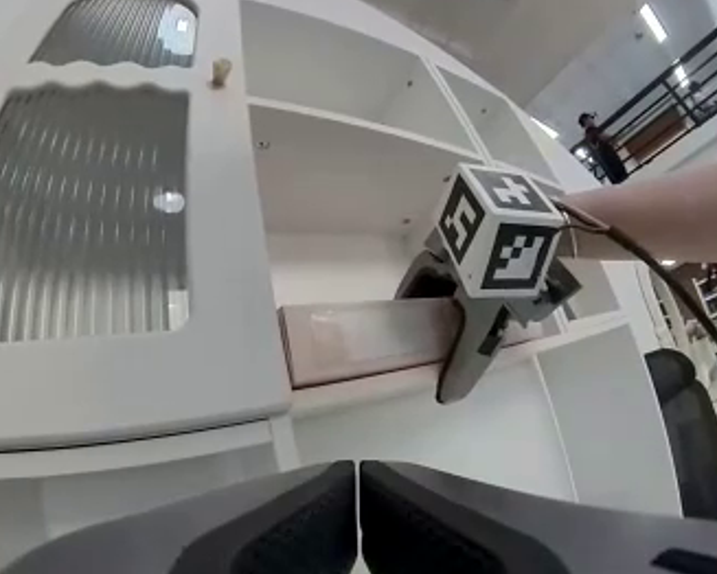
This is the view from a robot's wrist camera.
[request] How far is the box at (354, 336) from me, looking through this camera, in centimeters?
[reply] 24.5
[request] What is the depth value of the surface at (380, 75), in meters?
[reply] 0.634
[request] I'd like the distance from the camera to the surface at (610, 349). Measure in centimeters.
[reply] 58.5
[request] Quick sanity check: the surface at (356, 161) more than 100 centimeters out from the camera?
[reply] No.
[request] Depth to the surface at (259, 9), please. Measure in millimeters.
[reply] 454
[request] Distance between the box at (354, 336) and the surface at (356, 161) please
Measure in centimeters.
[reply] 29.2
